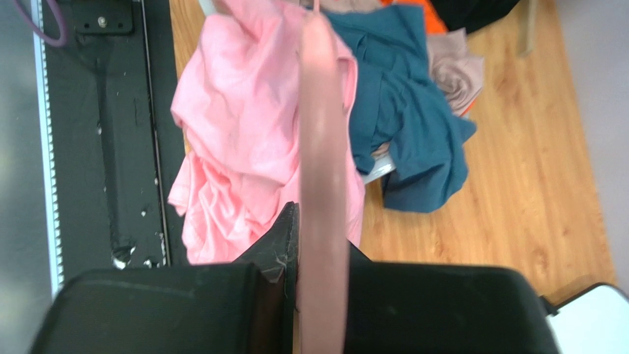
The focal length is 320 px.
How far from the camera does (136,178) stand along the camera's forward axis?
1.359 ft

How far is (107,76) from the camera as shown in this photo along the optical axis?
1.373ft

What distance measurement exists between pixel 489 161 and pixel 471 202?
0.262 feet

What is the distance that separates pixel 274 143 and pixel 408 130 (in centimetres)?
15.6

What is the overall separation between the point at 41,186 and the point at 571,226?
0.821 m

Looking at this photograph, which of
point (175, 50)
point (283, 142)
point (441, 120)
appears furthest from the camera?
point (175, 50)

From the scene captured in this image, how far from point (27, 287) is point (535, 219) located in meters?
0.751

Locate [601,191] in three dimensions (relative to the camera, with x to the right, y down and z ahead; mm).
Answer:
(532, 28, 574)

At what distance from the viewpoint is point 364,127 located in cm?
40.7

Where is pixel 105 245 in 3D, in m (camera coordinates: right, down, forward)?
(-0.258, 0.088, 0.396)

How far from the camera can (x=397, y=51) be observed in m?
0.412

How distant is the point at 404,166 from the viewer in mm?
370

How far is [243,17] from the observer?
1.282ft

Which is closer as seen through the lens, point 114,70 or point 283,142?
point 283,142

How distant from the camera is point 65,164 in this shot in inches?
15.54

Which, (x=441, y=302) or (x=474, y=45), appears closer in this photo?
(x=441, y=302)

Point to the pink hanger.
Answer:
[322,147]

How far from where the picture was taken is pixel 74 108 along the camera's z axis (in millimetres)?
404
